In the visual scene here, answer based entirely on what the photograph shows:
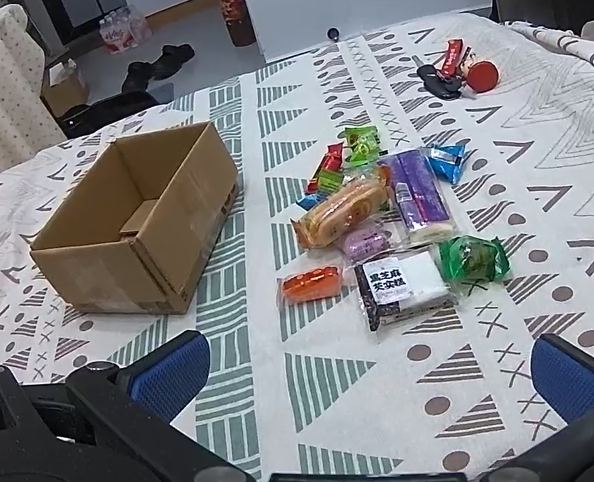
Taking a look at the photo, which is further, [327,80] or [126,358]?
[327,80]

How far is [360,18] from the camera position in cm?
170.4

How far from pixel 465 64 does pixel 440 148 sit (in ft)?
0.614

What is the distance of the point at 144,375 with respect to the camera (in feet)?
0.344

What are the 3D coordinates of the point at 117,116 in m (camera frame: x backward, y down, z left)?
(-1.417, -0.364, 0.552)

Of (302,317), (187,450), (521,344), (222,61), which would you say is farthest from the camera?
(222,61)

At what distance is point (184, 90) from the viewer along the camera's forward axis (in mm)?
2002

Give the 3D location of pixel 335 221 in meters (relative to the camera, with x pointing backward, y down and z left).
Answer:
(-0.457, -0.018, -0.035)

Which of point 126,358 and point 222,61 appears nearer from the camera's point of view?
point 126,358

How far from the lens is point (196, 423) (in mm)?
399

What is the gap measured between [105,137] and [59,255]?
46.1cm

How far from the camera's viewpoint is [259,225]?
55.1cm

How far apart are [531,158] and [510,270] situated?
0.528 ft

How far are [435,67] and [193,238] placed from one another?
428 millimetres

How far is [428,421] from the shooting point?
0.338m

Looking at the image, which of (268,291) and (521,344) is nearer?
(521,344)

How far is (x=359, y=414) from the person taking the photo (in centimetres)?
36.1

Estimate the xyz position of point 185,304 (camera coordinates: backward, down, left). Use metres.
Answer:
(-0.481, 0.062, 0.110)

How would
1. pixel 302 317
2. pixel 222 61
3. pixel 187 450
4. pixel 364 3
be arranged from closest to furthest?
1. pixel 187 450
2. pixel 302 317
3. pixel 364 3
4. pixel 222 61

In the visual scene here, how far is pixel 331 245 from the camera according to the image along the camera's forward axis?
49.6 cm

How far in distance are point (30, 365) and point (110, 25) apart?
2.567 meters

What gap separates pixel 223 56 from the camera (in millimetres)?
2137

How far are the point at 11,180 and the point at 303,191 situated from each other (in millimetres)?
646
